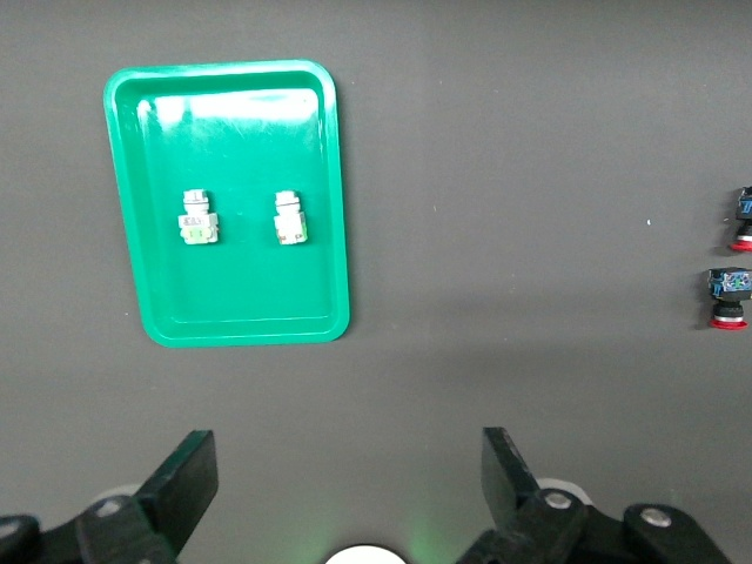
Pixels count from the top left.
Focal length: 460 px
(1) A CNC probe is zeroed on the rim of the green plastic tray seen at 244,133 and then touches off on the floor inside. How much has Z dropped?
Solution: 2.9 cm
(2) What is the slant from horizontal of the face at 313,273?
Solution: 1°
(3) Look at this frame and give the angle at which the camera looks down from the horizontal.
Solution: 77°
